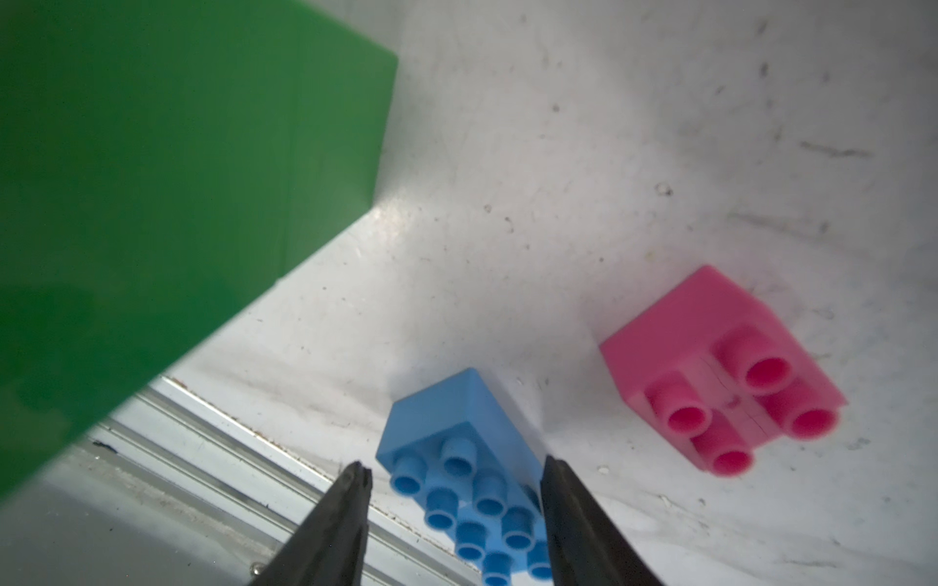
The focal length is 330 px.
1. A speaker who always confuses left and right asks for 'the left one' of the blue lego brick seen at (457, 458) and the pink brick seen at (714, 373) in this picture. Which do they actually want, the blue lego brick seen at (457, 458) or the pink brick seen at (714, 373)?
the pink brick
2. In a pixel editor, which arrow, left or right, would you hold to drag a marker placed on the pink brick seen at (714, 373) over to the blue lego brick seen at (457, 458)?
left
